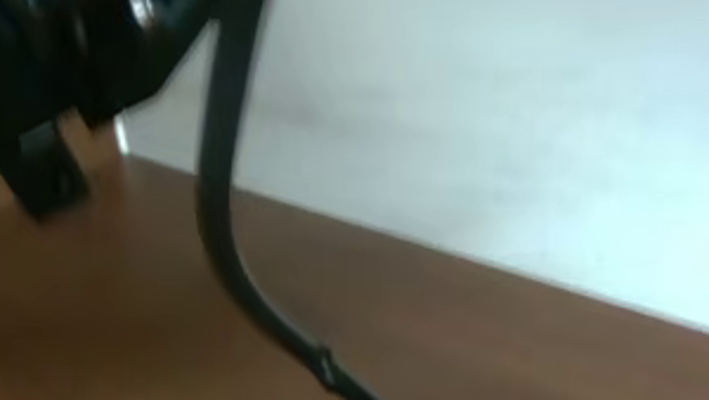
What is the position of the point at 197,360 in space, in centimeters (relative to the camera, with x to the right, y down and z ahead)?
(-14.7, 15.0, 72.0)

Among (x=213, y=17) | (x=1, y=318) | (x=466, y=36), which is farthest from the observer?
(x=1, y=318)

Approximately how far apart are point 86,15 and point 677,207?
612 mm

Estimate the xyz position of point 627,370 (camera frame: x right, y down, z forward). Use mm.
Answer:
(231, 144, 659)

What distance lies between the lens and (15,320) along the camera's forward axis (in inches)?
31.58

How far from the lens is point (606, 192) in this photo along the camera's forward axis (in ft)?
2.31

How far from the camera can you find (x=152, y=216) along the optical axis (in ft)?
3.26

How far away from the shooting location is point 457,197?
0.82 m

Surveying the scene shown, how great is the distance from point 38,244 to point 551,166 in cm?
62.8

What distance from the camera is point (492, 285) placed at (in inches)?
31.09

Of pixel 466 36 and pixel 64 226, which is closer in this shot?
pixel 466 36

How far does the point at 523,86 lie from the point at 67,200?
612 mm

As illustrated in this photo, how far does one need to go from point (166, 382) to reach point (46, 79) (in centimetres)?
59.8

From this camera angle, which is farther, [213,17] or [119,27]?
[213,17]

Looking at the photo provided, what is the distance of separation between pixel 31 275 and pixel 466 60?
55.2 cm

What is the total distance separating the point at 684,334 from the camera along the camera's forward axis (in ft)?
2.28

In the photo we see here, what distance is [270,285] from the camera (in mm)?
829

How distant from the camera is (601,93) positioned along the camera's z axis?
2.194 feet

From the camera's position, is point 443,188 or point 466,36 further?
point 443,188

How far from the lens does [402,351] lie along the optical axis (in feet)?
2.32

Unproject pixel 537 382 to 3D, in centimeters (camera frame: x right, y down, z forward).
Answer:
(15.4, 15.3, 65.6)

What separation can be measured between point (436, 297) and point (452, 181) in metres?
0.12

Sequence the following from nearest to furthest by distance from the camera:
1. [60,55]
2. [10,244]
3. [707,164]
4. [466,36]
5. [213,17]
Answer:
[60,55], [213,17], [707,164], [466,36], [10,244]
